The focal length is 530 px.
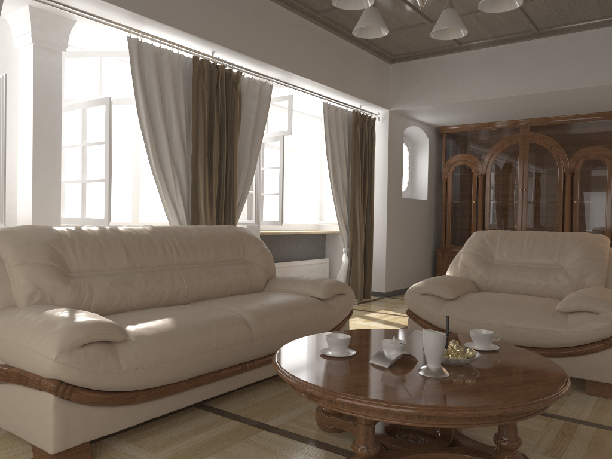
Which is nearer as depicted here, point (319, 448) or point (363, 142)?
point (319, 448)

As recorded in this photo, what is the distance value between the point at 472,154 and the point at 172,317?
19.1 ft

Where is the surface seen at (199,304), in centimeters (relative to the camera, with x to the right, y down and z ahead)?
(-60, 43, 301)

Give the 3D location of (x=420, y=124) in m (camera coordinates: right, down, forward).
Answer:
(1.56, -1.44, 7.22)

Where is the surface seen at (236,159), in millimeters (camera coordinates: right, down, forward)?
(-584, -589, 4443)

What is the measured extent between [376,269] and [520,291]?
9.83 ft

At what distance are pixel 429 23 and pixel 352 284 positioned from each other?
288 cm

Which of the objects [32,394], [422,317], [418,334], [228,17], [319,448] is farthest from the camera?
[228,17]

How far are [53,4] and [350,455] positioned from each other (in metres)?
3.07

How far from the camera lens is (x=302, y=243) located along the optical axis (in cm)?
663

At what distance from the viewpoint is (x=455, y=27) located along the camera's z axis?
8.03 feet

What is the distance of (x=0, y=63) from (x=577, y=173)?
6205 millimetres

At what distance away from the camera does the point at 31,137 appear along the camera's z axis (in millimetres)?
3532

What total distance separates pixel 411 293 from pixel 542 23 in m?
3.32

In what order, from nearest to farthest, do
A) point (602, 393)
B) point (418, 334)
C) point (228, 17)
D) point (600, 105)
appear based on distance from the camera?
point (418, 334), point (602, 393), point (228, 17), point (600, 105)

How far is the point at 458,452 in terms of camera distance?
2010mm

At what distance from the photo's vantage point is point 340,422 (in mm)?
2321

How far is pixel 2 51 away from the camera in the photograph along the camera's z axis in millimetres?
3702

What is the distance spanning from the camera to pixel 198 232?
338cm

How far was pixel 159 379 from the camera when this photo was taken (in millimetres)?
2256

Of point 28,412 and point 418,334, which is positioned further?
point 418,334

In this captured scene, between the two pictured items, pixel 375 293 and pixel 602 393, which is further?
pixel 375 293

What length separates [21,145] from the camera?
3619 millimetres
